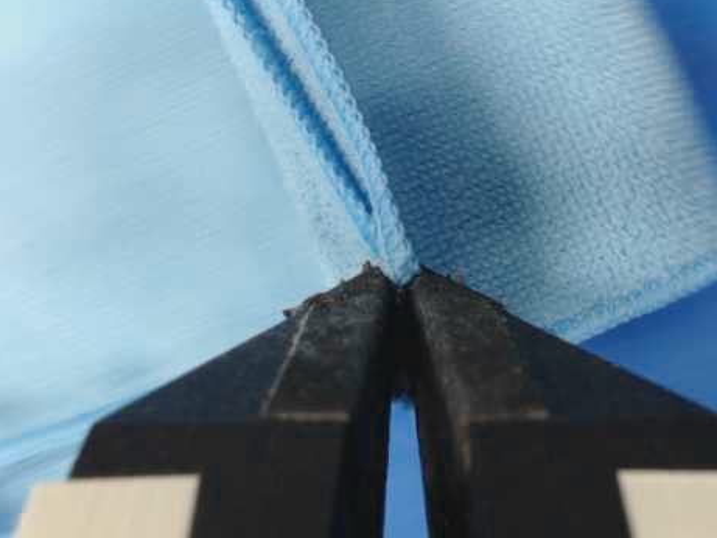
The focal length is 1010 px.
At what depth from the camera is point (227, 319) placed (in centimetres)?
20.0

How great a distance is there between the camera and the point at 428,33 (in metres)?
0.188

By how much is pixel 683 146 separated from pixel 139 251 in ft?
0.348

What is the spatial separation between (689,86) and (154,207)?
0.106 metres

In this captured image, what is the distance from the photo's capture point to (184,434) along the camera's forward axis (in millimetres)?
84

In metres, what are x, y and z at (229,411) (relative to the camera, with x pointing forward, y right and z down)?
(0.091, -0.011, 0.013)

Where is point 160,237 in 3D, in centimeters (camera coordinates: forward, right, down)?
(20.1, -3.9, -0.6)

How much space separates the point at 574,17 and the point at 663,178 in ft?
0.110

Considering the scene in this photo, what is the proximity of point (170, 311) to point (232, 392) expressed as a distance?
0.359 feet

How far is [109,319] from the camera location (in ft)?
0.664

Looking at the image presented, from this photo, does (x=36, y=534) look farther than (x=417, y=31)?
No

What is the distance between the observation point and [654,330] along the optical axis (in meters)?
0.193

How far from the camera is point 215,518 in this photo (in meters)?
0.074

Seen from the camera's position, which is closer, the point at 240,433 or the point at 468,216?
the point at 240,433

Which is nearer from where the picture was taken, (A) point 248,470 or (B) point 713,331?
(A) point 248,470

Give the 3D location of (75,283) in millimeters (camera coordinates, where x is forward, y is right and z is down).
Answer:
(203, -56, 3)

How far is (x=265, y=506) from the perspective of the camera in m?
0.075

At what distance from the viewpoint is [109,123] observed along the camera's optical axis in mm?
200

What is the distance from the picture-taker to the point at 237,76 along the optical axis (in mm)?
197

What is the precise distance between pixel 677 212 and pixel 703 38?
1.42 inches

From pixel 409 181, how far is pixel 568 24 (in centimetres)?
4.1
